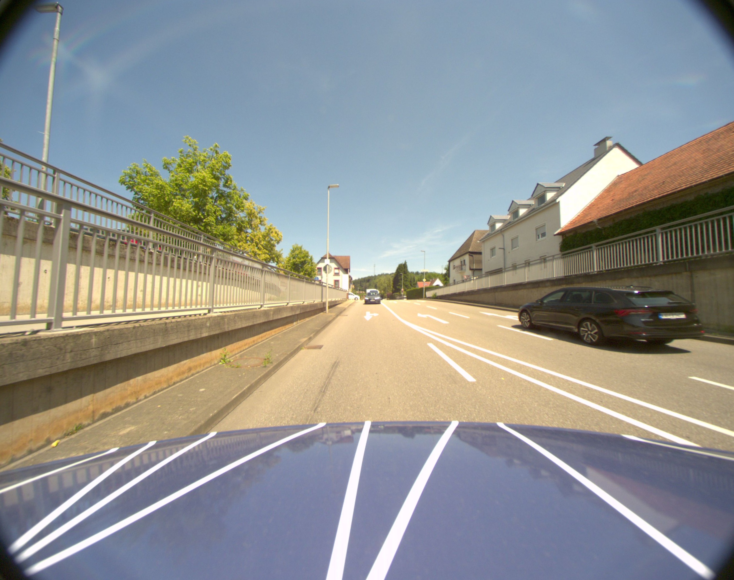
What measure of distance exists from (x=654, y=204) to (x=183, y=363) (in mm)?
22604

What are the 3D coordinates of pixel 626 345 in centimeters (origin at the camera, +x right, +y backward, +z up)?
(541, -541, -109)

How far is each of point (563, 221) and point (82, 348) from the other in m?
27.6

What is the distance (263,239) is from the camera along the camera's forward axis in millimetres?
26038

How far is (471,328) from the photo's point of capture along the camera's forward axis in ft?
34.3

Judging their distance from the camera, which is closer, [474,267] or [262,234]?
[262,234]

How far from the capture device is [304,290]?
39.7 ft

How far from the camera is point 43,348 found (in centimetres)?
237

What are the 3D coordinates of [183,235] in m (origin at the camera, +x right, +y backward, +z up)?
(-6.65, -9.26, 2.06)

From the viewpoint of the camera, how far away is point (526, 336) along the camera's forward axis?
8.40 metres

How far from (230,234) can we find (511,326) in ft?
59.7

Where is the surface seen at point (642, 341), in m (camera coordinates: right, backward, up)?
(5.61, -5.29, -0.98)

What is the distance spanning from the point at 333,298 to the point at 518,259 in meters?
19.9

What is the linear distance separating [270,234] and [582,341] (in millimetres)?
26473

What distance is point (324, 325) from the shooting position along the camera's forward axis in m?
11.6

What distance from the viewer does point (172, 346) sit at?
3726 millimetres

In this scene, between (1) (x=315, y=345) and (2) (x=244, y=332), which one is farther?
(1) (x=315, y=345)

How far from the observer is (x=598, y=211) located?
62.6ft

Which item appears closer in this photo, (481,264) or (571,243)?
(571,243)

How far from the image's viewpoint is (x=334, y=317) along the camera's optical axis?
14.9 metres

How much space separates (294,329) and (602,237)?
69.2ft

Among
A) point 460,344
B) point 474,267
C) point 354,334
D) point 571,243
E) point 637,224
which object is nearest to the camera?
point 460,344

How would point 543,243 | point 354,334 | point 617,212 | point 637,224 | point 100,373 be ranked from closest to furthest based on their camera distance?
point 100,373, point 354,334, point 637,224, point 617,212, point 543,243
